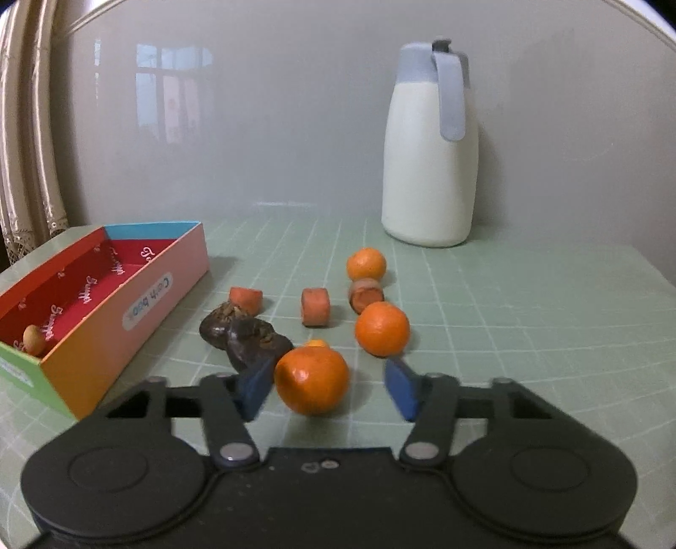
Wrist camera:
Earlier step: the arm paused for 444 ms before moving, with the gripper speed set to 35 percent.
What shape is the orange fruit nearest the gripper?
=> It is round, like a slightly flattened ball.
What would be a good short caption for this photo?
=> Gripper facing fruit on a table
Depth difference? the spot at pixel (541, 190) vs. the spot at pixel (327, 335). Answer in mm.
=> From the viewpoint, the spot at pixel (541, 190) is farther than the spot at pixel (327, 335) by approximately 189 millimeters.
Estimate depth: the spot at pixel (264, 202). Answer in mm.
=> From where the picture was taken, the spot at pixel (264, 202) is about 523 millimeters away.
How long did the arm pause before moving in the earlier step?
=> 444 ms
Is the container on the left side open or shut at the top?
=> It is open at the top.
